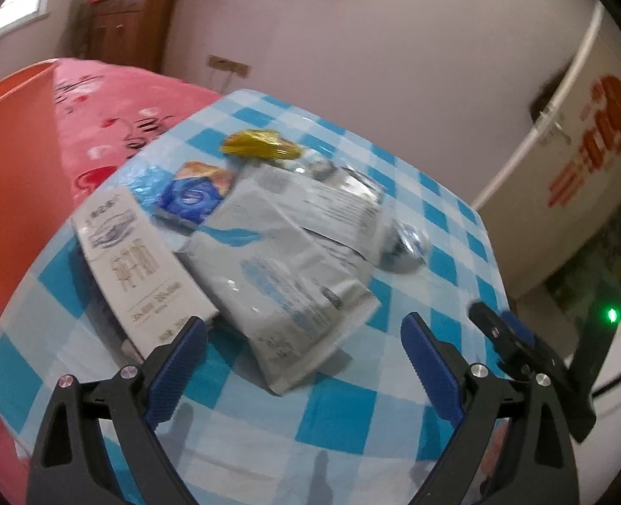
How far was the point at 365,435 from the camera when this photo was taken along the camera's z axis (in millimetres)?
156

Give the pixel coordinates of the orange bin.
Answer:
(10, 175)

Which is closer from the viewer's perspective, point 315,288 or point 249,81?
point 315,288

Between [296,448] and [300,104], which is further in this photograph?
[300,104]

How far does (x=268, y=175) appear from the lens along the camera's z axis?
0.721ft

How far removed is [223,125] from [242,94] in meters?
0.145

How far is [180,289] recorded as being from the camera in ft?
0.448

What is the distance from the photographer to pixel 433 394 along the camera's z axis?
0.077 m

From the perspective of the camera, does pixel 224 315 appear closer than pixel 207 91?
Yes

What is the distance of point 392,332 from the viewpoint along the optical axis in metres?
0.224

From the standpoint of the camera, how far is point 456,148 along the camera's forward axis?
3.972ft

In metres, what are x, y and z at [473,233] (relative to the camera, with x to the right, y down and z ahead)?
(0.327, -0.037, 0.439)

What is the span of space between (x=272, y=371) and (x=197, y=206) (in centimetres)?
14.7

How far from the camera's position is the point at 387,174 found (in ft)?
1.354

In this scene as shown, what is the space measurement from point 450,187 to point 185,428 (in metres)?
1.654

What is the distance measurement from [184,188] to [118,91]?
63.9cm

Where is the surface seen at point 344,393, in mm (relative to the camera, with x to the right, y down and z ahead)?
(26, 107, 173)

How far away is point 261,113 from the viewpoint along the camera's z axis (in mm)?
376
